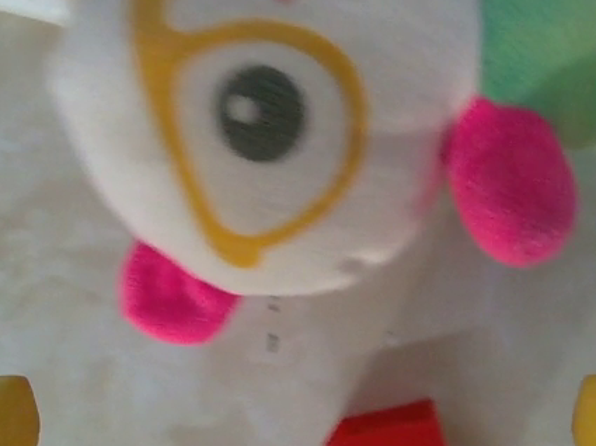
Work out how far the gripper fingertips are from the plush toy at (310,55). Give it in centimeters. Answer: ~7.0 cm.
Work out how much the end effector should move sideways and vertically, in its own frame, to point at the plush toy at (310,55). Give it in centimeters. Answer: Right by 0.1 cm; up by 4.8 cm.
